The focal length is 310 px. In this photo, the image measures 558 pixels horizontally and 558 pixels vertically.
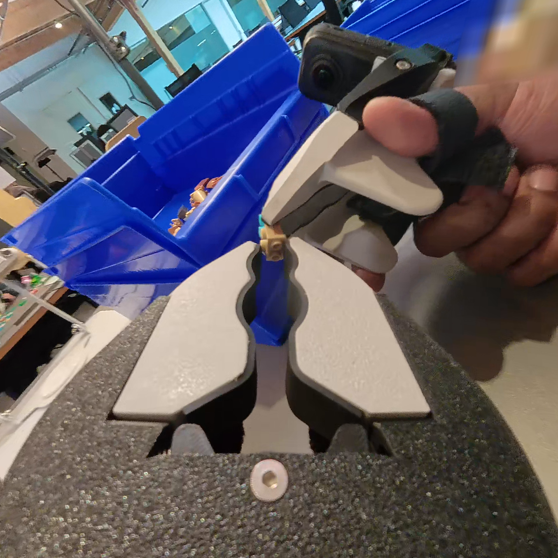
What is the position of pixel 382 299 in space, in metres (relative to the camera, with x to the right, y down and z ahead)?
(0.031, 0.006, 0.094)

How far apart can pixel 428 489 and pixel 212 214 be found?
6.52 inches

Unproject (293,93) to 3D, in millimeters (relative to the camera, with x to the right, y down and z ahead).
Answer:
(12, -156, 257)

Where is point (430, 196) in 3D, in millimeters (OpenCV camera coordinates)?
(60, -33, 124)

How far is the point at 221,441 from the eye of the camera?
0.750ft

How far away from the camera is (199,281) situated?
0.101 metres

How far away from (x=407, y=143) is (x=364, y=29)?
2.134 ft

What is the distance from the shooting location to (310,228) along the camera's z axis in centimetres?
16.5

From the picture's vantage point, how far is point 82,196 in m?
0.160

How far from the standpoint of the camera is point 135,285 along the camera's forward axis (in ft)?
0.810

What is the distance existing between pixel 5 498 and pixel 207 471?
0.033 meters

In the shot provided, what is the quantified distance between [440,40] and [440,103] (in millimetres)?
604

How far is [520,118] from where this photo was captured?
5.22 inches

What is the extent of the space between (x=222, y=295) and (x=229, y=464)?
50 millimetres

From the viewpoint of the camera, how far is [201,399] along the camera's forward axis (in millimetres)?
67

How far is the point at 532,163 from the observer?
0.147 meters

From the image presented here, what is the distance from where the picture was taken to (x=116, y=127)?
2.278m

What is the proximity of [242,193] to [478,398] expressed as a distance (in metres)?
0.172
